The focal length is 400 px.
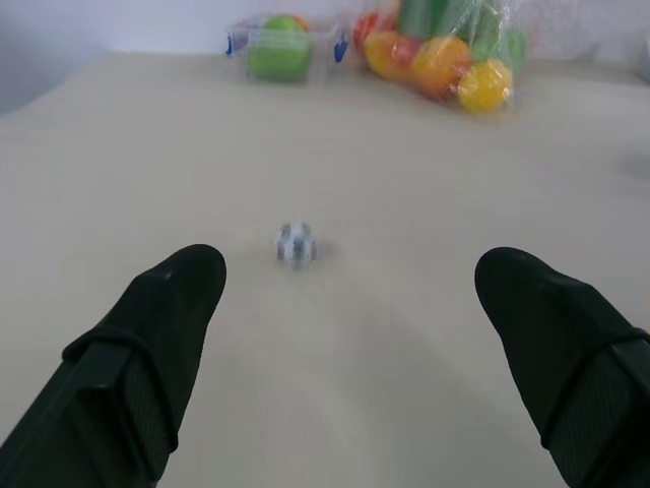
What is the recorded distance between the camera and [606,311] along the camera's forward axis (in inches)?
2.68

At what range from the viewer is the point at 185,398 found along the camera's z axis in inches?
3.09

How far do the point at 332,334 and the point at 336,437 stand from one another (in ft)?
0.164

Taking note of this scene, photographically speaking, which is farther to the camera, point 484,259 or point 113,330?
point 484,259

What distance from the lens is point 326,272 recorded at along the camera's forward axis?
0.715ft

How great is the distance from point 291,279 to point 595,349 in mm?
161

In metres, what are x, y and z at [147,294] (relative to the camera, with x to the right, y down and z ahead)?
(-0.032, 0.009, 0.072)

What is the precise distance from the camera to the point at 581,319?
0.068 metres

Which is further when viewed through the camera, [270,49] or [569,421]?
[270,49]

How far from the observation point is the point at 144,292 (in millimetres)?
72

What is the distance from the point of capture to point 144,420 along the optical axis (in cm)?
6.4

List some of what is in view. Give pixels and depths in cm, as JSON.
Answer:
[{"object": "ball", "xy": [296, 245], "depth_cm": 22.8}]

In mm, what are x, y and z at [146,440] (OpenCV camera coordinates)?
(-29, 32, 65)

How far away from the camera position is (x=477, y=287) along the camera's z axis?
10.6 cm

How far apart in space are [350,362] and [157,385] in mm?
111

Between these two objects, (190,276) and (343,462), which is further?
(343,462)

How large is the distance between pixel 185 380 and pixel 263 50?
0.501m

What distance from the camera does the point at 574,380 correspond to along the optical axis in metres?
0.068
